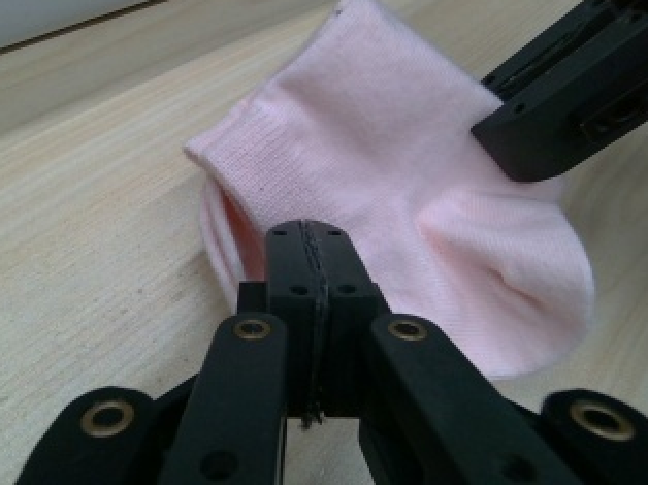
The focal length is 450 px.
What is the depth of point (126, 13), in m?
0.192
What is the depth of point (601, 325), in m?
0.130
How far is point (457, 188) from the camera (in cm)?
10.7
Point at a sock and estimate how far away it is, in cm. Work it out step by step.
Position in the image: (384, 164)
Edges: (256, 92), (525, 372)
Apparent span = √((525 − 256)² + (372 − 92)²) = 388 px
Actual span ≈ 8.3 cm
Distance from the camera = focal length × actual span ÷ apparent span = 450 × 8.3 ÷ 388 = 9.6 cm
